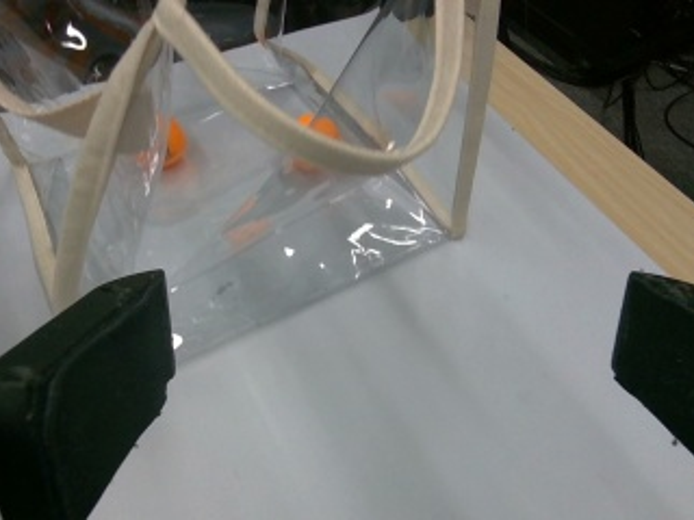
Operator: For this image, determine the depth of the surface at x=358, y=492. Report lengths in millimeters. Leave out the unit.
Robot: 234
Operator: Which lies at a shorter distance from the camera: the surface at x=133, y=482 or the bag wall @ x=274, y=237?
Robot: surface at x=133, y=482
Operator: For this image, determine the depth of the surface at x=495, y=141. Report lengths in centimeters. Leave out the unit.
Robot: 37.8
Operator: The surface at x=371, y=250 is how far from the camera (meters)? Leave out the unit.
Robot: 0.316
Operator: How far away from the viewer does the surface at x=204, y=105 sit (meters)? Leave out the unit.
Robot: 0.387
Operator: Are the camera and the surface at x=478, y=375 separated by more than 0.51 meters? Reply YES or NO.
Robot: NO.
